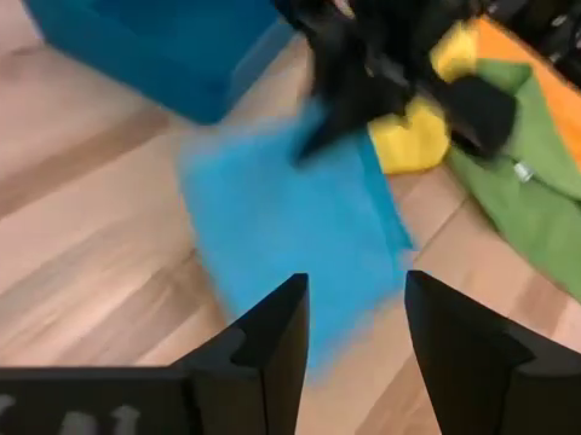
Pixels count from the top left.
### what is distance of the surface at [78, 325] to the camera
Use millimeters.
249

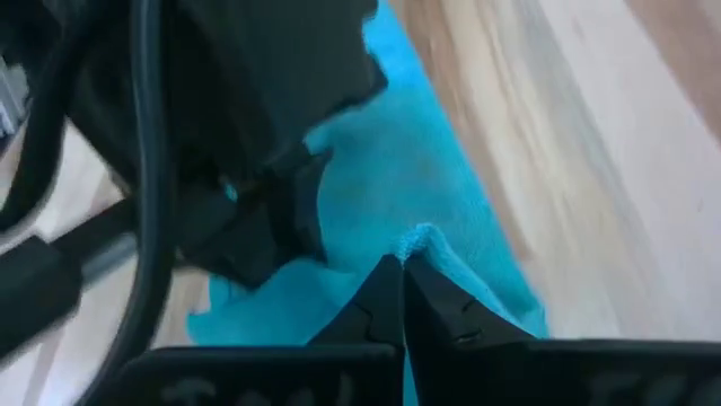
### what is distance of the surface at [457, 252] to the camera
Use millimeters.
172

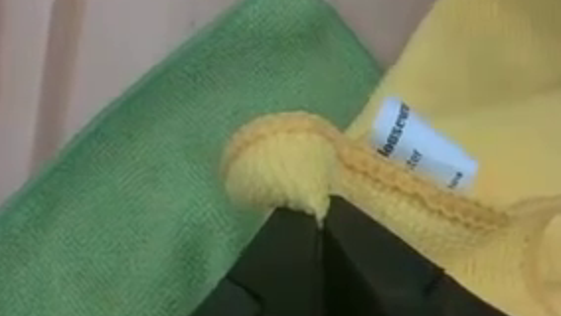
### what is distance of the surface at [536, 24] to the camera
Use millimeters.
205

